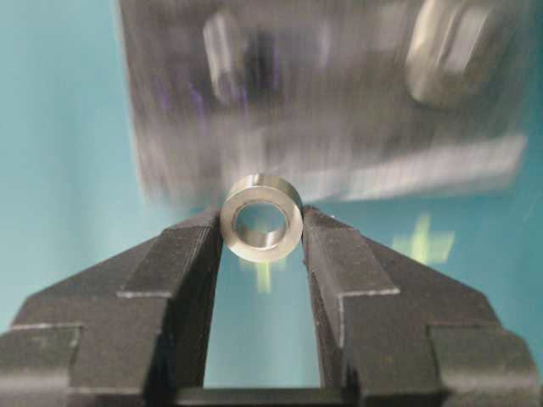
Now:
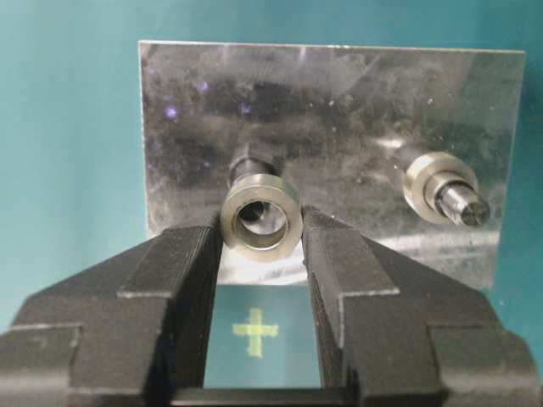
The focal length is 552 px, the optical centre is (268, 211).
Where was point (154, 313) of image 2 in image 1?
on the gripper
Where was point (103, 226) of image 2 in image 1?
[93, 149]
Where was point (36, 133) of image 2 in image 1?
[17, 51]
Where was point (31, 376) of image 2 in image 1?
on the gripper
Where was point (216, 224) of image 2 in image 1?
on the gripper
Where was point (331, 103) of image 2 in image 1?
out of view
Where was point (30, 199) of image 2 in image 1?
[16, 124]
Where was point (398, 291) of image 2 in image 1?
on the gripper
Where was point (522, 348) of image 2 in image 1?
on the gripper
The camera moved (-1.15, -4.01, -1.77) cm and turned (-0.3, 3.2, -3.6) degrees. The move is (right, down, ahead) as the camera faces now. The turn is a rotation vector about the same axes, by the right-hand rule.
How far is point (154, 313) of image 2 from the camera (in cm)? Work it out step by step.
Match in image 1: it moves with the camera, so can't triangulate
Depth ~ 8.9 cm
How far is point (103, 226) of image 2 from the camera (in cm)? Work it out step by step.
Match in image 1: (93, 149)
Lens distortion: small
With the camera's turn undone = (93, 149) rotated by (0.3, -3.2, 3.6) degrees = (63, 133)
Disparity in y = 133 - 226 = -93 px
Pixels from centre = 133 - 211 = -78 px
Depth = (focal length * move down - pixels from centre * move ahead) / disparity = (552 * (-4.01) - (-78) * (-1.77)) / (-93) = (-2213.52 - 138.06) / (-93) = -2351.58 / (-93) = 25.3 cm
